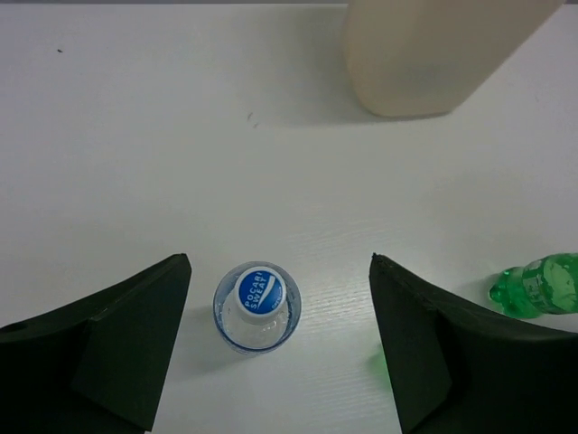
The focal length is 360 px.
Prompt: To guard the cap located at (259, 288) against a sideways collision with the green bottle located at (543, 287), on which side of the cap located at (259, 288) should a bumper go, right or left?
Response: right

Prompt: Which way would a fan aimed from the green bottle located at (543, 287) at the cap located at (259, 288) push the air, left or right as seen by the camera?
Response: left

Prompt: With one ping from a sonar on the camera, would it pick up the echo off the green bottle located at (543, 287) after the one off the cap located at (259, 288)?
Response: yes

